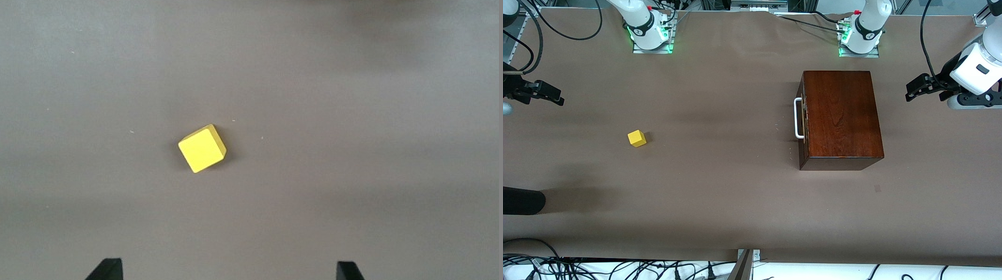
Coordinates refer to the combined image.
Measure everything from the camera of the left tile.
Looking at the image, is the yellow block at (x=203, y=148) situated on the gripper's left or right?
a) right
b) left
b
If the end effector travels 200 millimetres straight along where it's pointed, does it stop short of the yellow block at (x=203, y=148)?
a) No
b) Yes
b
